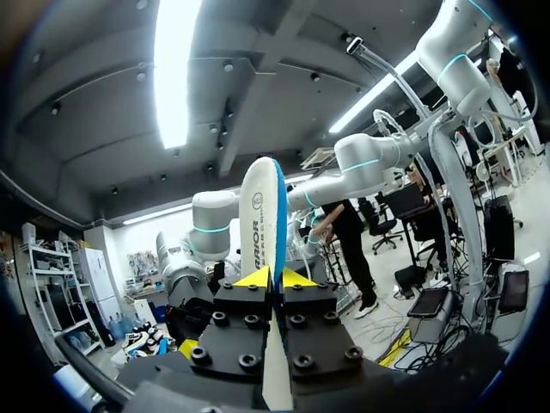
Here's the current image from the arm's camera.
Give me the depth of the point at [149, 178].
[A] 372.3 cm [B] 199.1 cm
A
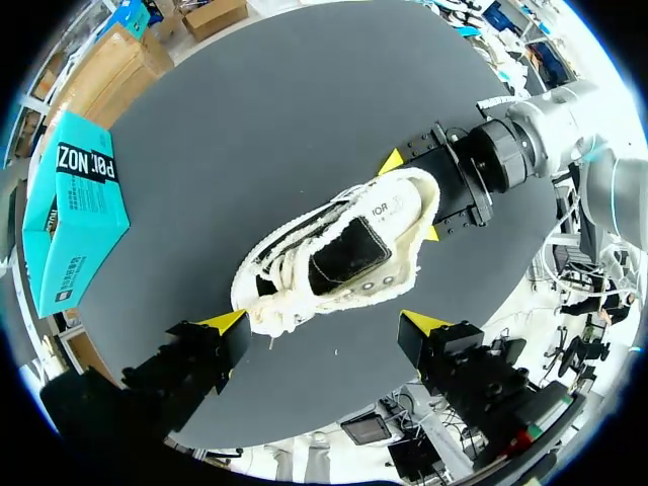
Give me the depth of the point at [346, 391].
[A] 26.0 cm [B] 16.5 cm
A
